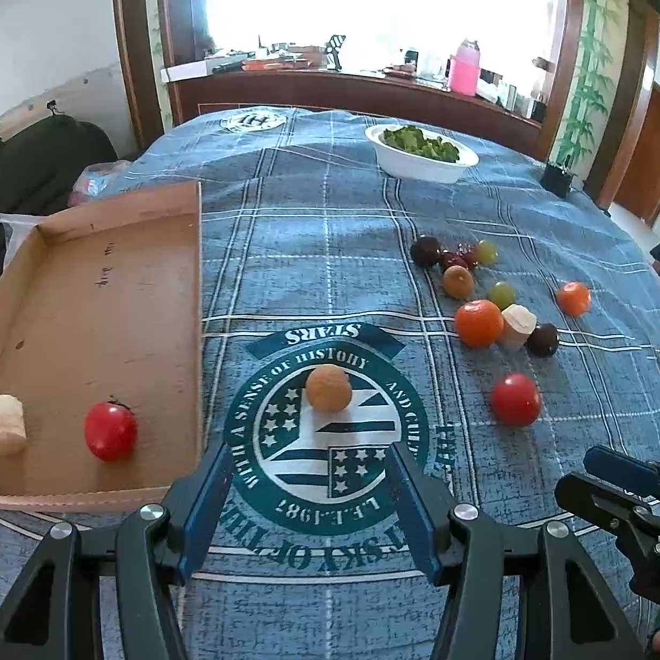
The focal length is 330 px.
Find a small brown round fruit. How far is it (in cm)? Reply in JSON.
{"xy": [328, 389], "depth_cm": 17.8}
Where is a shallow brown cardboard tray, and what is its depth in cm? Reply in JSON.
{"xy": [91, 315], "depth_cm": 22.2}
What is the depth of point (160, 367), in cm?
20.1
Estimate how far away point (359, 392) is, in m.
0.198
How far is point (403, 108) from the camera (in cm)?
64.5
